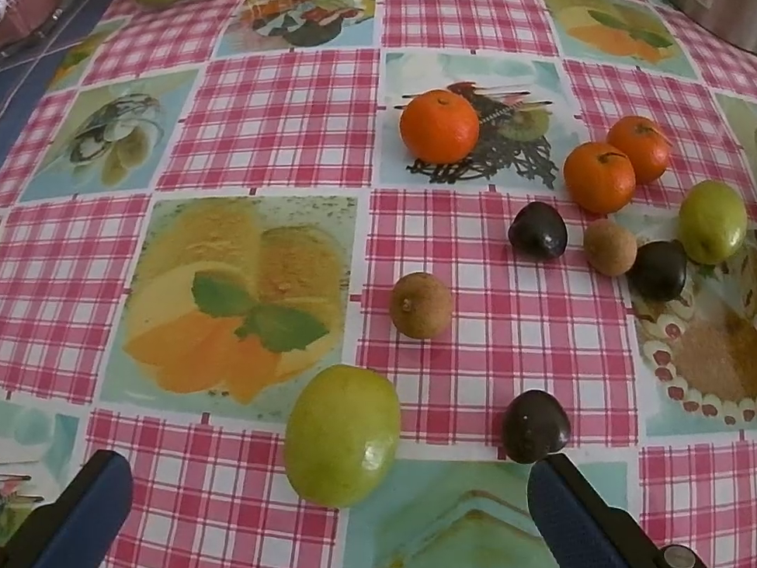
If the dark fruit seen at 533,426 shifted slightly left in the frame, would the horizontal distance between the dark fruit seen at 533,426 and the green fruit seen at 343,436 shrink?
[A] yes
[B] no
A
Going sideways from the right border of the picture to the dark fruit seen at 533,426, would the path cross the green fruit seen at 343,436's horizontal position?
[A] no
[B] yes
A
